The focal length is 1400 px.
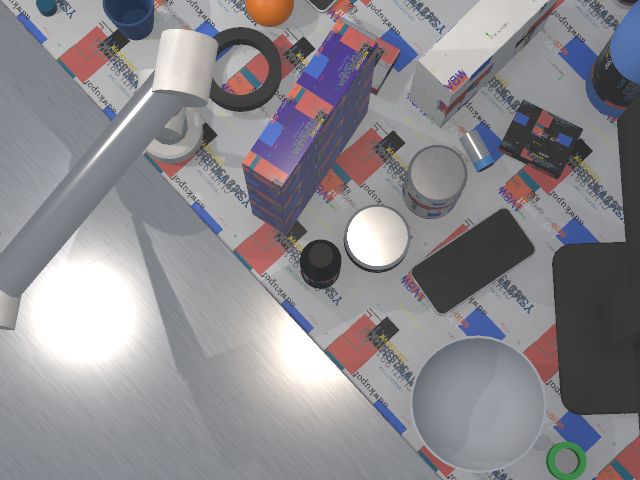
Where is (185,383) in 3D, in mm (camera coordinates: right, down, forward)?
(-244, 260, 2531)

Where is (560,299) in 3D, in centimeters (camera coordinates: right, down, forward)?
(30.8, 7.6, 179.0)

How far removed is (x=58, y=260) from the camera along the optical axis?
2568 millimetres

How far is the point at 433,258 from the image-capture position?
1800 mm

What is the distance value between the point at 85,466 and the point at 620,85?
1.262m

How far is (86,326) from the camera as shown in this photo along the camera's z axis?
2.548m

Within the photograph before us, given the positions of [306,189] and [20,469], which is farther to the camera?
[20,469]

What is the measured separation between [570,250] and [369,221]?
0.263 m

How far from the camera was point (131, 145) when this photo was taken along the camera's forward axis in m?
1.527

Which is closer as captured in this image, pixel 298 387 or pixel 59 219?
pixel 59 219

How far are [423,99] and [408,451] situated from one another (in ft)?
2.991

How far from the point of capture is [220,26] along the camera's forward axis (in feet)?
6.104

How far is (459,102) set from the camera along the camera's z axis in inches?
70.24

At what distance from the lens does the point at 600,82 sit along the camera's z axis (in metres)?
1.772

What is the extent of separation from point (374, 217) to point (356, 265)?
0.221ft

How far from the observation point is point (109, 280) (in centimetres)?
256.3

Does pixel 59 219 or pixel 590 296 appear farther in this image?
pixel 590 296

